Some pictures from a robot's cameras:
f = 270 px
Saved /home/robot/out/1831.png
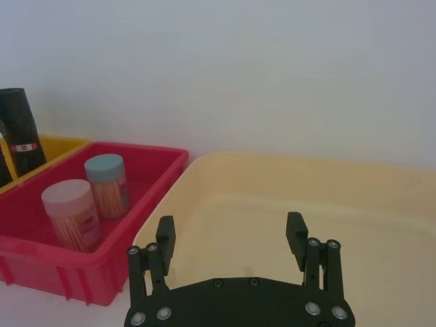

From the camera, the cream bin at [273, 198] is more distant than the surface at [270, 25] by 6 cm.
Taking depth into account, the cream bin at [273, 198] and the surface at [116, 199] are 22 cm apart.
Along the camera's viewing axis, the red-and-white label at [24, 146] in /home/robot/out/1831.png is 41 cm out.
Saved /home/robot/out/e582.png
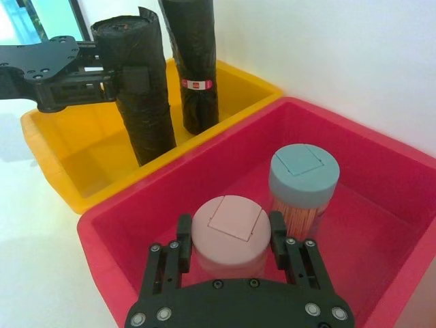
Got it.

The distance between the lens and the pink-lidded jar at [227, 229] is 16 cm.
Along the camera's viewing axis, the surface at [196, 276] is 21 cm out.
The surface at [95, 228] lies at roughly 18 cm from the camera.
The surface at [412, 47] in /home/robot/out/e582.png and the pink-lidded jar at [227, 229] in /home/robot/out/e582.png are 19 cm apart.
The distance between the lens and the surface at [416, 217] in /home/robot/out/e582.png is 23 cm.
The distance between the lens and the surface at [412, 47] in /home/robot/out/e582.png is 19 cm.
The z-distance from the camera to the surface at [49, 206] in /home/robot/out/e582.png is 28 cm.
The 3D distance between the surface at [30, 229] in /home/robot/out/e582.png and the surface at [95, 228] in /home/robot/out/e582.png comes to 13 cm.
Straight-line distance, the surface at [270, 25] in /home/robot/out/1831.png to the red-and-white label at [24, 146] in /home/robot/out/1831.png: 40 cm.
